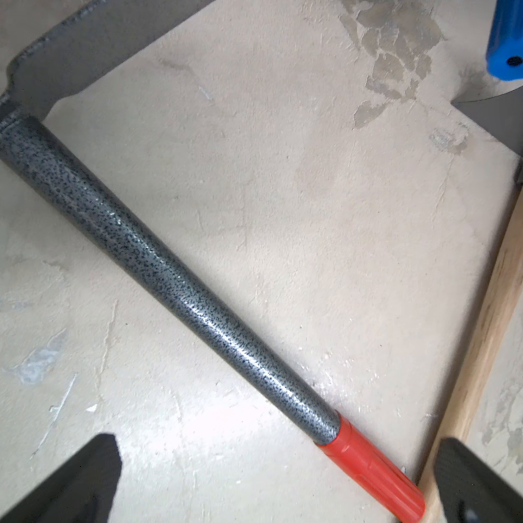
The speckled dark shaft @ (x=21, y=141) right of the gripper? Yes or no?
No.

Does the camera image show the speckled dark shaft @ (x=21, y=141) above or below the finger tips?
Above.

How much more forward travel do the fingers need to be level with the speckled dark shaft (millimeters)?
79 millimetres.

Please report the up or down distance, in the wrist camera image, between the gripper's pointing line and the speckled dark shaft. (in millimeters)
68 millimetres up.

